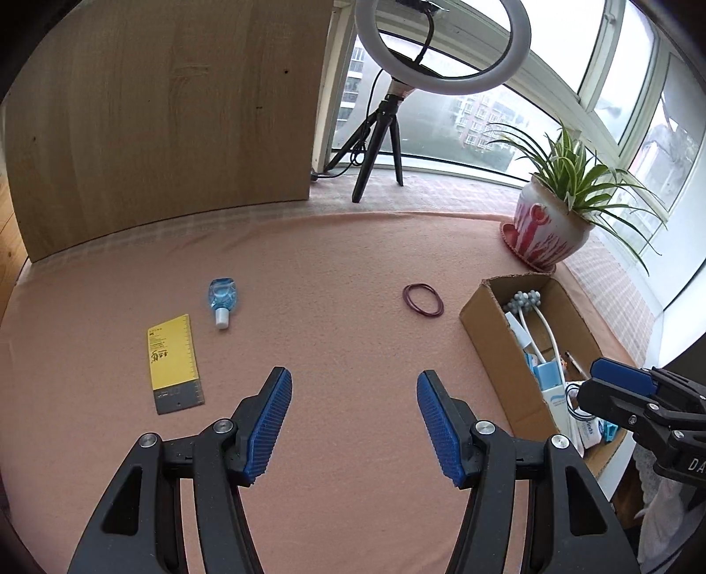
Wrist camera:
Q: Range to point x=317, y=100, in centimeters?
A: 31.3 cm
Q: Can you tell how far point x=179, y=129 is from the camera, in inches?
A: 10.1 in
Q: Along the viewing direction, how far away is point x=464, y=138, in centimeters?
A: 59.8 cm
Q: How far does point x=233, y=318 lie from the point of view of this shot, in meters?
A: 0.259 m
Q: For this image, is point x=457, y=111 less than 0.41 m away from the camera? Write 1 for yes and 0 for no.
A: 0
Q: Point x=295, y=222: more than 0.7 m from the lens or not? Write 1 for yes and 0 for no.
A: 0
